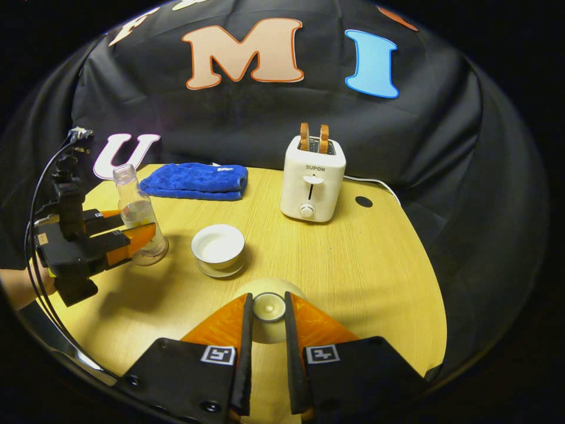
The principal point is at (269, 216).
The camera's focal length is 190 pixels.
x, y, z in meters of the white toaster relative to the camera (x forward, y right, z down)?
(0.349, 0.088, -0.107)
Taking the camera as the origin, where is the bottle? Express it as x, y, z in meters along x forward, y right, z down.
(0.259, -0.221, -0.020)
